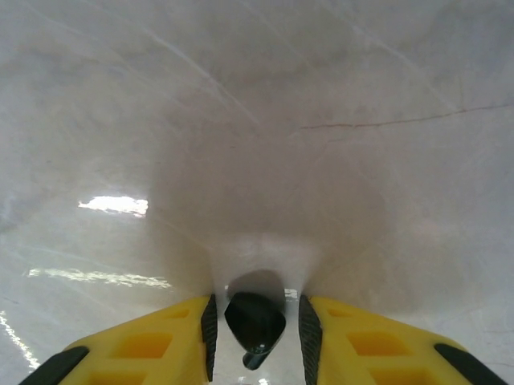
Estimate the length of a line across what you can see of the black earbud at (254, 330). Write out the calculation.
Physical size ≈ 1.6 cm
Endpoints: (224, 315), (277, 342)
Size in pixels = √((277 - 224)² + (342 - 315)²) = 59 px
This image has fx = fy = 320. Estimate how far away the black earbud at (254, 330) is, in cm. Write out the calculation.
Distance from the camera = focal length · physical size / size in pixels = 320 · 1.6 / 59 = 8.7 cm
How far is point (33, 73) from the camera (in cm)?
6.1
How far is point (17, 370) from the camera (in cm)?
11.4
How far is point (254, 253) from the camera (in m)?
0.082
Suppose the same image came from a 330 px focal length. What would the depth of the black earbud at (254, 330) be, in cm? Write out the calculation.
Distance from the camera = focal length · physical size / size in pixels = 330 · 1.6 / 59 = 8.9 cm
